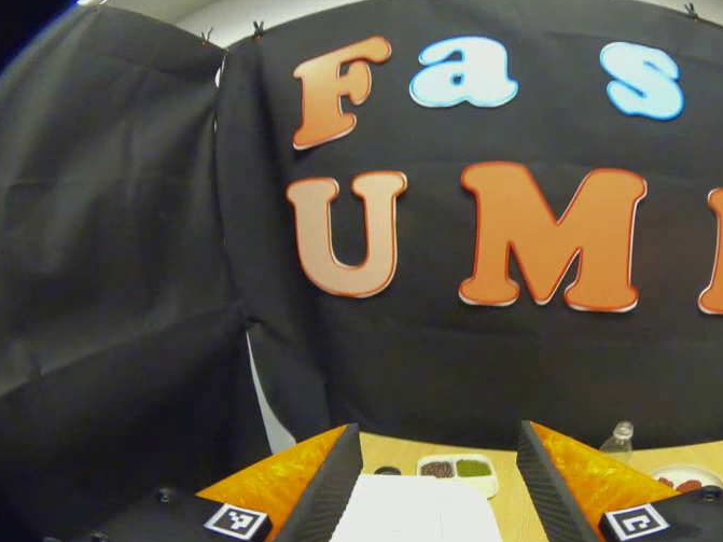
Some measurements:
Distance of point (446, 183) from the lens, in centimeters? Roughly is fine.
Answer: 67 centimeters
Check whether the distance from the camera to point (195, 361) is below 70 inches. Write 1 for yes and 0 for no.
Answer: 1
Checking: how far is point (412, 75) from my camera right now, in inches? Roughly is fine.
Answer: 27 inches
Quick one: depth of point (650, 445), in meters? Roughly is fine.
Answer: 0.48 meters
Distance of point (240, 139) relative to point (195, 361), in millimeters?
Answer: 725 millimeters
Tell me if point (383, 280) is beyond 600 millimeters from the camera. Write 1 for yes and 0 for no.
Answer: 1
